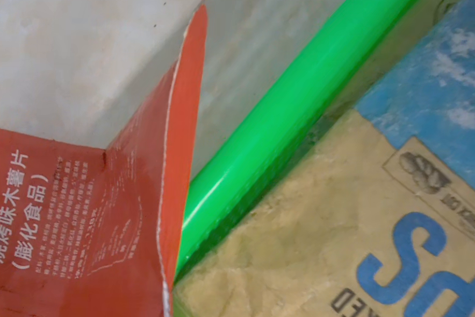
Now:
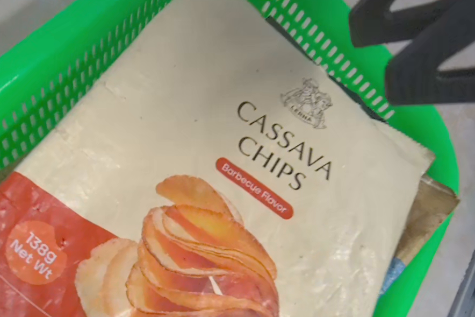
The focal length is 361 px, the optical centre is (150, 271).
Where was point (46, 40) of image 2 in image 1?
[336, 37]
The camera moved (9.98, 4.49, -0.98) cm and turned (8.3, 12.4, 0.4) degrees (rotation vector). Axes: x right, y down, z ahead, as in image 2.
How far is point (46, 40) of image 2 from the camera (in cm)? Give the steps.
In image 1: (336, 37)
Lens distortion: small, but non-square pixels can throw off triangulation
Depth ≈ 19.4 cm
